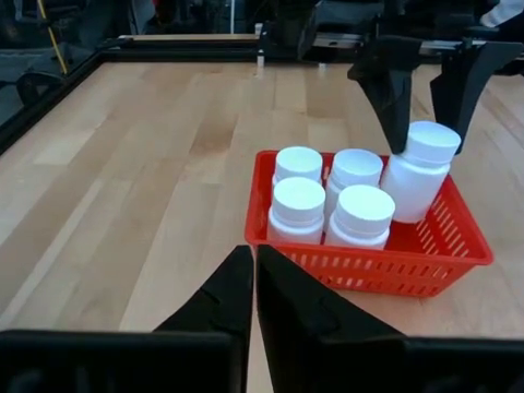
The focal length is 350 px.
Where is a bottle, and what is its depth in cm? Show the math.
Pixel: (417, 169)
Opposite edges: (390, 157), (441, 184)
Span in pixels = sqrt((441 - 390)^2 + (184 - 157)^2) = 58 px
Physical span: about 3.9 cm
Distance = focal length * physical span / span in pixels = 350 * 3.9 / 58 = 23.5 cm
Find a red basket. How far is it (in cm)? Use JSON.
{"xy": [437, 247], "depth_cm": 25.2}
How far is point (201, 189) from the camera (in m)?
0.359
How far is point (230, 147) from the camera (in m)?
0.414
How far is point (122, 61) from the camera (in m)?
0.658
